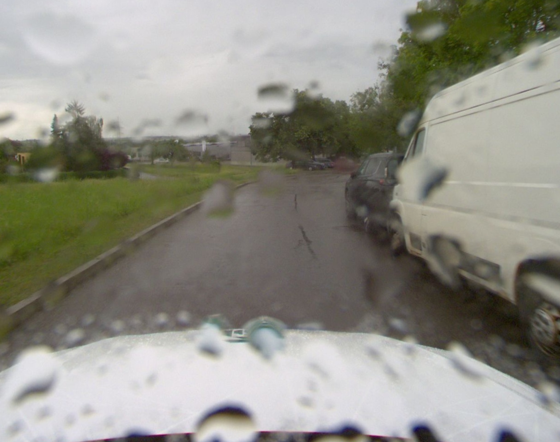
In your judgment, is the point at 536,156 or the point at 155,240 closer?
the point at 536,156

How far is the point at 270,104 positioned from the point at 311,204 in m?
32.8

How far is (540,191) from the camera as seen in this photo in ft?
11.4

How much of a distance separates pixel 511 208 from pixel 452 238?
1.11m

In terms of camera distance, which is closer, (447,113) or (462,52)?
(447,113)

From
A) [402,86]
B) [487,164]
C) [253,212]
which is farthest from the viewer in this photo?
[253,212]

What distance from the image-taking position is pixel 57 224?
844 cm

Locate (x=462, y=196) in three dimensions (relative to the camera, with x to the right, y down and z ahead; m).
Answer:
(1.81, -0.27, 4.73)

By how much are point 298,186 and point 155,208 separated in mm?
14473

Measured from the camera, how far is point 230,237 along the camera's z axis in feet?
30.1

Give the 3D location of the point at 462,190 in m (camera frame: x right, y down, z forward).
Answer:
(1.81, -0.32, 4.71)

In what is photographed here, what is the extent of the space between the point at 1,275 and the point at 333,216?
8.88m

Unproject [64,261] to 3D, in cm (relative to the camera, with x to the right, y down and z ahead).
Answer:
(-315, 58, 637)

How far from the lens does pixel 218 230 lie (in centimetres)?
1009

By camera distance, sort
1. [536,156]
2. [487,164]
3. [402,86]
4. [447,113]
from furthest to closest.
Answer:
1. [402,86]
2. [447,113]
3. [487,164]
4. [536,156]

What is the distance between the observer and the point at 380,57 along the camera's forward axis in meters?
16.6

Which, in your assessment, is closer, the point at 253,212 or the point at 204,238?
the point at 204,238

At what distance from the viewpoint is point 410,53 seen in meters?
9.93

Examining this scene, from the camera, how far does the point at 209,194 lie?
18.5 meters

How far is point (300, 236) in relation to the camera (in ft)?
30.9

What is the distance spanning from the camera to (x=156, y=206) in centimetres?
1373

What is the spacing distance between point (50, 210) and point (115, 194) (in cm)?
439

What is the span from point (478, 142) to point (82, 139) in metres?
79.2
